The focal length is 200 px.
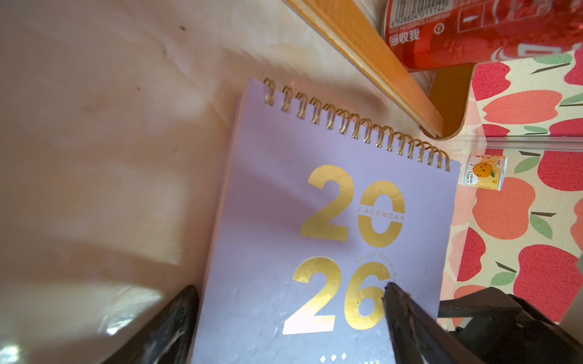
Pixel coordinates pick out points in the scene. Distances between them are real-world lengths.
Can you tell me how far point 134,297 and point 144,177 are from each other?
4.5 centimetres

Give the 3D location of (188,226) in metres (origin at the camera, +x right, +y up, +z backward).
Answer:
(-0.045, -0.020, -0.091)

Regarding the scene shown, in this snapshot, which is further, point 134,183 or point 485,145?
point 485,145

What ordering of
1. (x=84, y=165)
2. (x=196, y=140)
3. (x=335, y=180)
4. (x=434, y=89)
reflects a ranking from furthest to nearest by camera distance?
1. (x=434, y=89)
2. (x=335, y=180)
3. (x=196, y=140)
4. (x=84, y=165)

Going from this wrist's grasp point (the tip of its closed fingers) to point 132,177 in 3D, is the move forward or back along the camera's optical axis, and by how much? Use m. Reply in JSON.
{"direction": "back", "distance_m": 0.020}

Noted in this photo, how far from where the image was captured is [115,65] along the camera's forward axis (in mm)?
67

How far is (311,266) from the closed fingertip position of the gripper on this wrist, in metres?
0.02

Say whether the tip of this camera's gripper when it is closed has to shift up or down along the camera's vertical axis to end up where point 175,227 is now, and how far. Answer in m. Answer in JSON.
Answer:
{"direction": "up", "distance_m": 0.031}

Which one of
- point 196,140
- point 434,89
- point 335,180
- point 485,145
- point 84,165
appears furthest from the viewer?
point 485,145

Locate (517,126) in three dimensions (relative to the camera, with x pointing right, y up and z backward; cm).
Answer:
(67.2, 14.4, -59.6)

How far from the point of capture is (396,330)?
84 mm

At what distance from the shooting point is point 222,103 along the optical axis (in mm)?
92

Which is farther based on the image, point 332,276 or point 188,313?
point 332,276

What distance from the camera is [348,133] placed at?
0.11m

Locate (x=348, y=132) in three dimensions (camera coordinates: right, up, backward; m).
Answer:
(0.032, 0.023, -0.109)

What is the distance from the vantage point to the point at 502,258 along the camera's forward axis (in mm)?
640

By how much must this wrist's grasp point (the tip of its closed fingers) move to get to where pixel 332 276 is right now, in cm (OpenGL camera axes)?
(2.4, -0.1, -1.8)

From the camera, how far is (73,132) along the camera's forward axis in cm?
6.4

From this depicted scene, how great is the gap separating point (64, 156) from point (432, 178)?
17.5 cm

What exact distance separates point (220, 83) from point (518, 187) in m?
0.94

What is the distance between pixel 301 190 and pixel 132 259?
7.5cm

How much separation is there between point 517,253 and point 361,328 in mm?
837

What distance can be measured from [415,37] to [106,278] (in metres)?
0.21

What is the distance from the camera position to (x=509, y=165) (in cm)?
67.0

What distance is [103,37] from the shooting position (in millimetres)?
65

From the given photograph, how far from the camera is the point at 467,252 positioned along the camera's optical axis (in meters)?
0.70

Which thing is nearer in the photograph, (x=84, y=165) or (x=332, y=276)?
(x=84, y=165)
